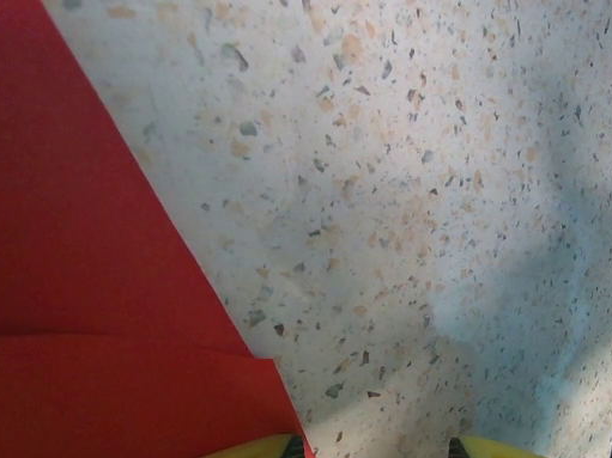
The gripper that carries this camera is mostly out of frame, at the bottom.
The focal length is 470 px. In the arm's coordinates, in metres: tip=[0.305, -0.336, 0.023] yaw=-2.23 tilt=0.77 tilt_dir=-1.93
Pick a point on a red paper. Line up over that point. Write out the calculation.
Red paper: at (94, 395)
Where the gripper would land: (335, 430)
Gap right in the image ≈ -0.044 m
Gap up in the image ≈ 0.026 m
Image right, in the arm's axes = (cos(yaw), sin(yaw)) = (cos(-2.23), sin(-2.23)) = (-0.612, -0.790)
Image up, in the arm's axes = (-sin(yaw), cos(yaw)) = (0.790, -0.612)
Move = gap right × image right + gap up × image up = -0.044 × (-0.612, -0.790) + 0.026 × (0.790, -0.612) = (0.047, 0.019) m
Target = tip + move = (0.305, -0.336) + (0.047, 0.019) = (0.352, -0.317) m
Length of the move = √(0.047² + 0.019²) = 0.051 m
Lined up before moving (within 0.02 m)? 0.051 ≥ 0.02, so no
